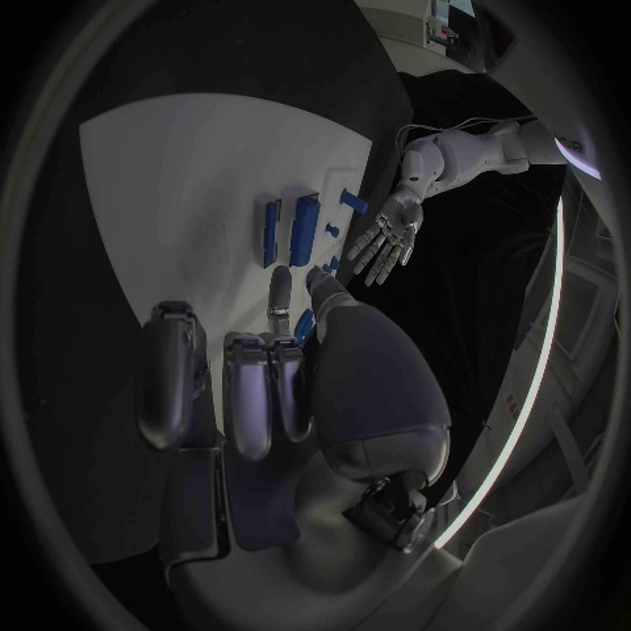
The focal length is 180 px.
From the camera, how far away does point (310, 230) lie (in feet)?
0.58

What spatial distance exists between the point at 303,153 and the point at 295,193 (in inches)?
1.48

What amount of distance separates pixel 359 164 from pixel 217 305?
30.8cm

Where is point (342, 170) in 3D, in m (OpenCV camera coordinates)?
(0.048, -0.177, 0.234)

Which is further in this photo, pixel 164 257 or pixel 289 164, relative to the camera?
pixel 289 164

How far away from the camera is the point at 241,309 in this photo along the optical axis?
0.19 m

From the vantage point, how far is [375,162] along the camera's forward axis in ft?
1.14

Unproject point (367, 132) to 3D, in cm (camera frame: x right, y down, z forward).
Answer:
(10.1, -26.4, 24.5)

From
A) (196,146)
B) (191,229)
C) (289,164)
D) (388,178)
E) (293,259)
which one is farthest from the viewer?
(388,178)

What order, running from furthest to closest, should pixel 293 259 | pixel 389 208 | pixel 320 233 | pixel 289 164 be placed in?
pixel 389 208
pixel 320 233
pixel 293 259
pixel 289 164

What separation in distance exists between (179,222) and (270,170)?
0.09 metres

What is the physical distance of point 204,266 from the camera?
0.408ft

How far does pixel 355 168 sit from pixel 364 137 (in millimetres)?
51

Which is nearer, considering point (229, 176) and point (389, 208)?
point (229, 176)

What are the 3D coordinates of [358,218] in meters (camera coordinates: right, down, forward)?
(0.123, -0.201, 0.429)

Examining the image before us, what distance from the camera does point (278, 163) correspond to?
137mm

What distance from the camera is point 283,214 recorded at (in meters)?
0.16

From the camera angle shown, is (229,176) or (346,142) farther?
(346,142)

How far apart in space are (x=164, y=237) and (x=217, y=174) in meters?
0.05

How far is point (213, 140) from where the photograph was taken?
0.08m

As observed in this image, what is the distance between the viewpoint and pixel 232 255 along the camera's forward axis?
0.15 metres

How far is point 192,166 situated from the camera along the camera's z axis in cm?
8.0

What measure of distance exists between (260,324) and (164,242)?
0.529 ft
